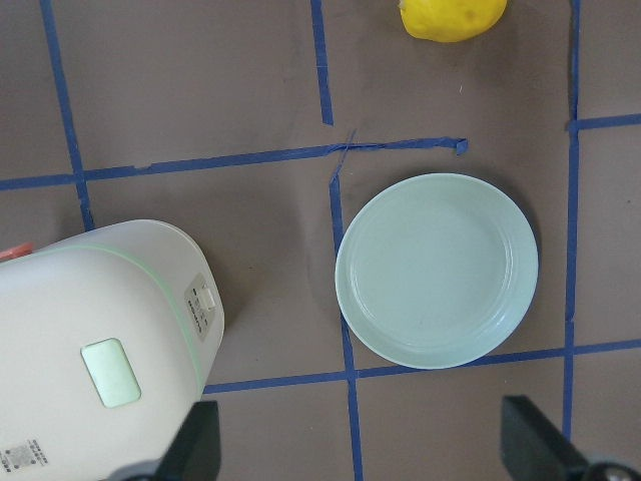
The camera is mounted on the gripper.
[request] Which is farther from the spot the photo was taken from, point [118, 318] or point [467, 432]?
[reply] point [467, 432]
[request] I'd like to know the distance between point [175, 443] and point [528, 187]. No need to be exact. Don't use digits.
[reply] seventeen inches
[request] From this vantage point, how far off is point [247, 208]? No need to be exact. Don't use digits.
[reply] eighteen inches
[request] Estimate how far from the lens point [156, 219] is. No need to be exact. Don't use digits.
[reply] eighteen inches
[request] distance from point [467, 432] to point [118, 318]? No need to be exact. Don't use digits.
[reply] sixteen inches
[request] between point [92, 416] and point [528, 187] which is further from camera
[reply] point [528, 187]
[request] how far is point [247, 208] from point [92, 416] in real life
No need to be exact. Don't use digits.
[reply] nine inches
